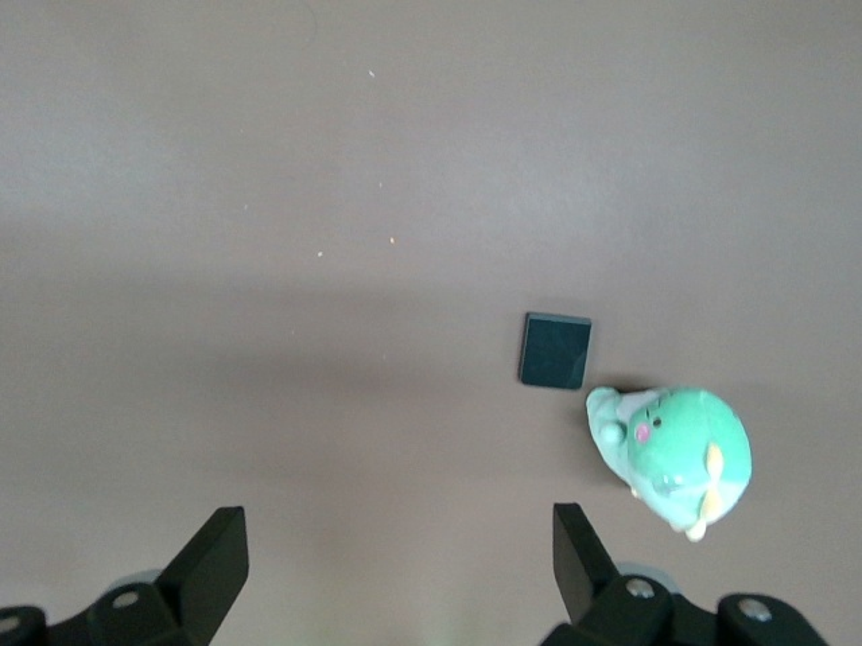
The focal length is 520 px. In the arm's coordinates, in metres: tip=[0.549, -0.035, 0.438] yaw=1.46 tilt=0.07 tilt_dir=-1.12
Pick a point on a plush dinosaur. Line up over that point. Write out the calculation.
Plush dinosaur: at (675, 443)
Spot straight below the gripper: (443, 318)
Error right in the image ≈ 0.203 m
Error up in the image ≈ -0.088 m
Image right, in the arm's axes = (cos(yaw), sin(yaw)) = (cos(1.46), sin(1.46)) = (0.111, 0.994)
Image up, in the arm's axes = (-sin(yaw), cos(yaw)) = (-0.994, 0.111)
Move = error right * image right + error up * image up = 0.203 * (0.111, 0.994) + (-0.088) * (-0.994, 0.111) = (0.110, 0.192) m
Goal = tip + move = (0.549, -0.035) + (0.110, 0.192) = (0.659, 0.157) m
Length of the move = sqrt(0.110^2 + 0.192^2) = 0.221 m
Lined up before moving (within 0.02 m)? 0.221 >= 0.02, so no
